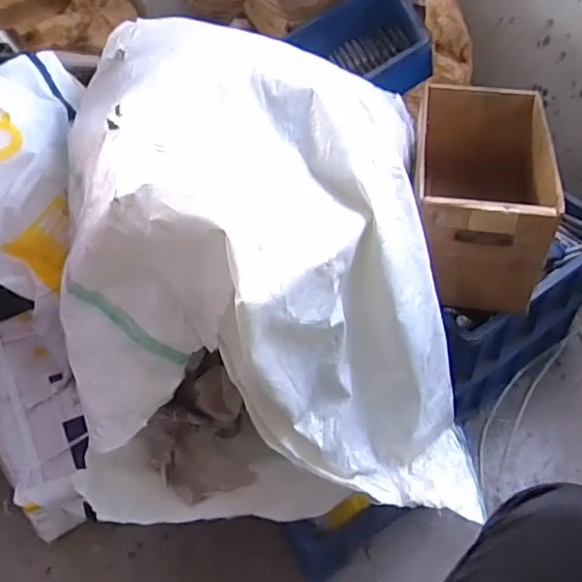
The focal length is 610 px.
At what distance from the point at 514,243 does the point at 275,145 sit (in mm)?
346

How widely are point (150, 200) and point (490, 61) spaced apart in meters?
1.167

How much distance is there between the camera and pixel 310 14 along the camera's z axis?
144.3 centimetres

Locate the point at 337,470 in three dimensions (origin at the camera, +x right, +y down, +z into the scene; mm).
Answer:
(58, 216, 748)

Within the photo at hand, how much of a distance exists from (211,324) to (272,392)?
0.338ft

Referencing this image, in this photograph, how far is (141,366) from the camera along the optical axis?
772mm

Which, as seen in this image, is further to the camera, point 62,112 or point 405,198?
point 62,112

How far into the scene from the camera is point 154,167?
690 millimetres

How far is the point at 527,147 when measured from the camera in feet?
3.174

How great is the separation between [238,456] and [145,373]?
21.4 cm

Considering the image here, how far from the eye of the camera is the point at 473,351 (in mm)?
933

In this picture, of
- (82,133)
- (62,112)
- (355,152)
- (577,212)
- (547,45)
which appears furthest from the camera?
(547,45)

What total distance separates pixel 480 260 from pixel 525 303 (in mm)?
122

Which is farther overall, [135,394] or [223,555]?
[223,555]

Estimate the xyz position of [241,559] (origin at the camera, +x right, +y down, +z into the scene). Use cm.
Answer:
(-7.5, 41.4, 97.9)

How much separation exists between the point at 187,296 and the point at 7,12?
54.49 inches

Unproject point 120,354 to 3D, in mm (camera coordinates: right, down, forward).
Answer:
(-209, 77, 774)

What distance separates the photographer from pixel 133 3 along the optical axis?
181.7 centimetres

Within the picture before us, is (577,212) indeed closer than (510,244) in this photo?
No

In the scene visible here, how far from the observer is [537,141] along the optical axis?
0.927 m

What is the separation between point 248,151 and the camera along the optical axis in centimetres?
74.0

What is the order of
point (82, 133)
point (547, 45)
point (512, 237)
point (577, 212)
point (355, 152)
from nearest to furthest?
1. point (355, 152)
2. point (512, 237)
3. point (82, 133)
4. point (577, 212)
5. point (547, 45)

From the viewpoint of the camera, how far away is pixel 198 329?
0.738 m
